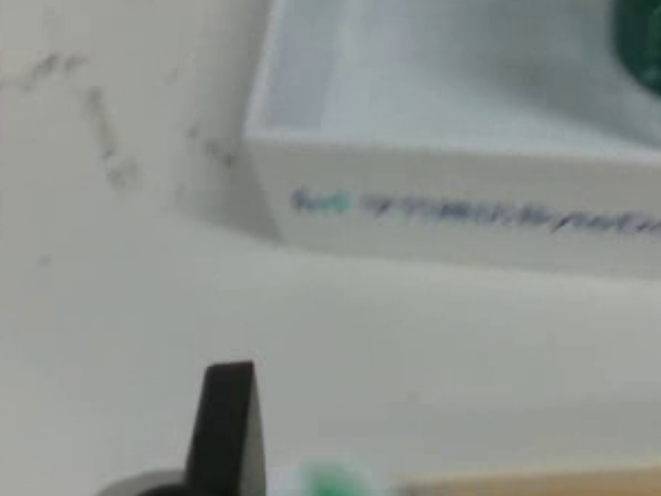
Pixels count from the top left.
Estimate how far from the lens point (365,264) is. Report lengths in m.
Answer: About 0.478 m.
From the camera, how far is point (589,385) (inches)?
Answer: About 17.6 in.
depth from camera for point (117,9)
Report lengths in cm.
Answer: About 54.3 cm.
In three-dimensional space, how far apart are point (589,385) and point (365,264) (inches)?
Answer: About 3.5 in.
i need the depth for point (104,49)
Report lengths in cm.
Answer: About 53.5 cm.
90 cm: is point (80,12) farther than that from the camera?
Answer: Nope.
